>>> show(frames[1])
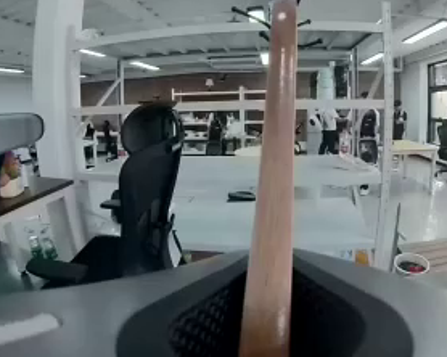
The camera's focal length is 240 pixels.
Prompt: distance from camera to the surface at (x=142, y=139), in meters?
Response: 0.8m.

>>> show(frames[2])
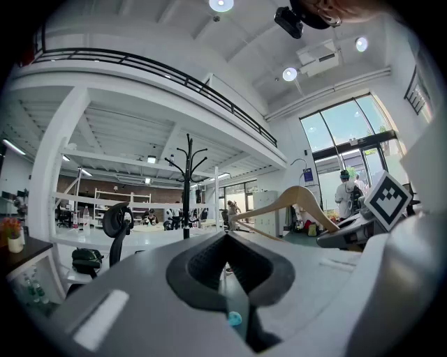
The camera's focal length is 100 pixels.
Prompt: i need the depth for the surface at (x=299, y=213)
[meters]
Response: 2.9m.

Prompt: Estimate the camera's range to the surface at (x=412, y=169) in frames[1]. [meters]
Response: 3.9m.

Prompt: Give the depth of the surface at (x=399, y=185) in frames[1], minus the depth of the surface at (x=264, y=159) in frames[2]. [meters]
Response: 0.6m.

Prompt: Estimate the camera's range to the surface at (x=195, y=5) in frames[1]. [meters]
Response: 2.9m.

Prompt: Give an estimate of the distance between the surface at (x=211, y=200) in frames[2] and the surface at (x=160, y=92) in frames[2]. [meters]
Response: 5.4m.

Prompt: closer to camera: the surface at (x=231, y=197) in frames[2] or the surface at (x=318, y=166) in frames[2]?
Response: The surface at (x=318, y=166) in frames[2].

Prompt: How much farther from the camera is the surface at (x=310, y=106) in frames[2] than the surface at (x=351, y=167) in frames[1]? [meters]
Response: 1.7m.

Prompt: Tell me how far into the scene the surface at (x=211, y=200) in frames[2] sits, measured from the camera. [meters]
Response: 5.8m.

